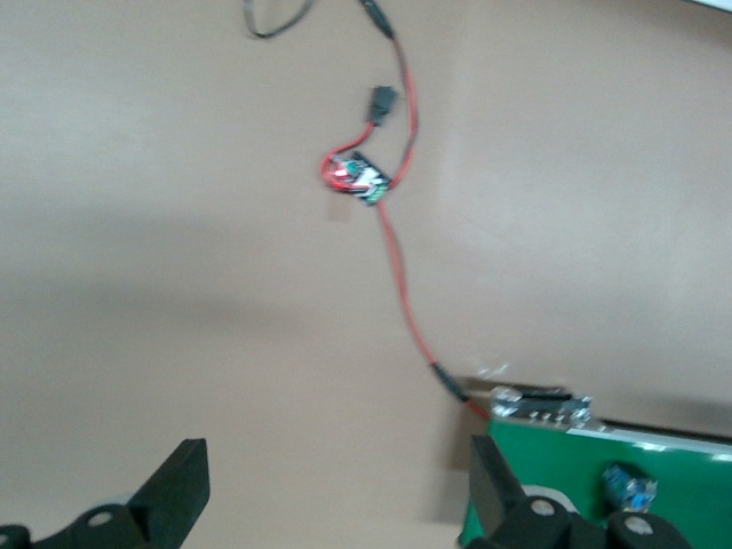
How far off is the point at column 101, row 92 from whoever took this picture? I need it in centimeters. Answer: Looks like 42.4 centimeters.
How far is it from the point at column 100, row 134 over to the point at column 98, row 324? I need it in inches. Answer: They're about 7.6 inches apart.
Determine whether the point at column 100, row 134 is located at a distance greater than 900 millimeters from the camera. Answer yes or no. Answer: No.
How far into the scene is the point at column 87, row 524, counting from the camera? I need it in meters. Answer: 0.101 meters from the camera.
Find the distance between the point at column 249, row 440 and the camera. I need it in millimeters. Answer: About 497 millimeters from the camera.
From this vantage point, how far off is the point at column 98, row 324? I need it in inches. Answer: The point at column 98, row 324 sits about 18.1 inches away.
